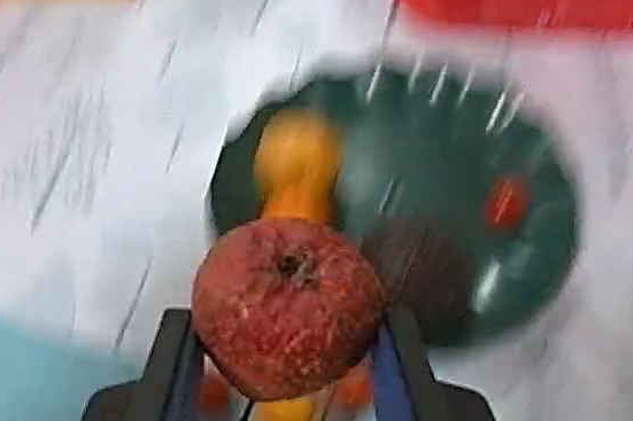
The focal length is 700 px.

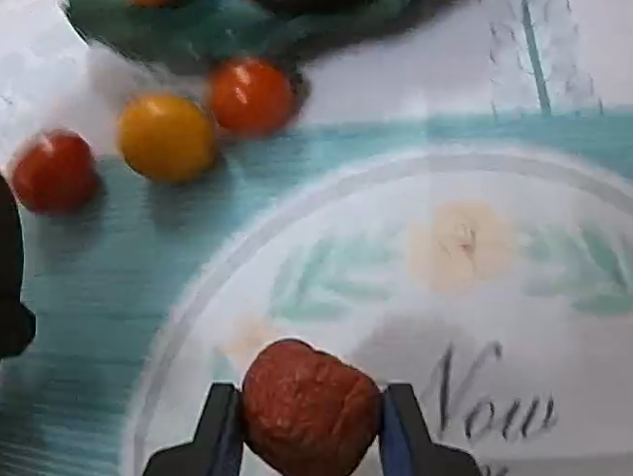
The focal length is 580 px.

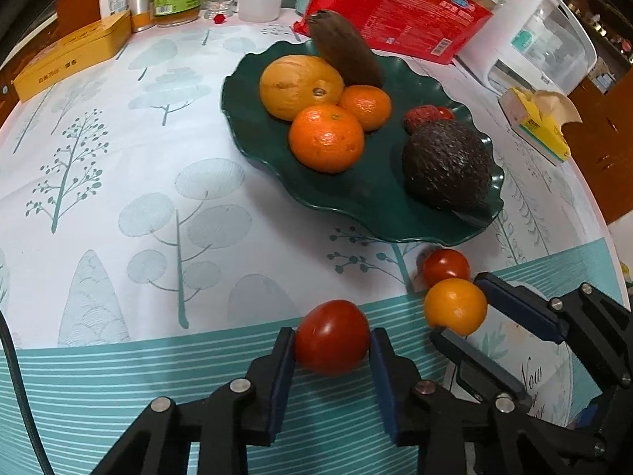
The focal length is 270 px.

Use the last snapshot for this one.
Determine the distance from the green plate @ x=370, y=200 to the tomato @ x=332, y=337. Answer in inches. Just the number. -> 3.6
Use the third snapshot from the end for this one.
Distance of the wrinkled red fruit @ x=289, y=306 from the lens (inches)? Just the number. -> 4.1
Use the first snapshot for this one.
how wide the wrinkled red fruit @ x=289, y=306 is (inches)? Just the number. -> 1.1
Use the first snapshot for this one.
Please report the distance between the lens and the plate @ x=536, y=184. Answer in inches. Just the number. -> 17.4
